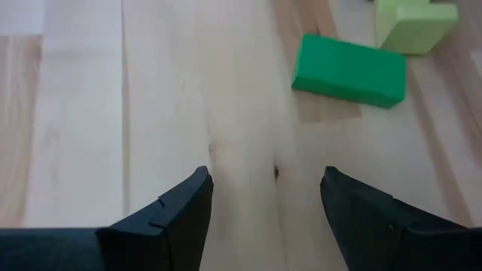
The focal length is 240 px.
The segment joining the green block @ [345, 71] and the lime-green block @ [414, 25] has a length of 49 mm.
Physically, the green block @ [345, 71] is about 62 mm in length.
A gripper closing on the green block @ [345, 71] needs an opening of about 32 mm.
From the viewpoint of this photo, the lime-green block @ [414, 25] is 137 mm away.
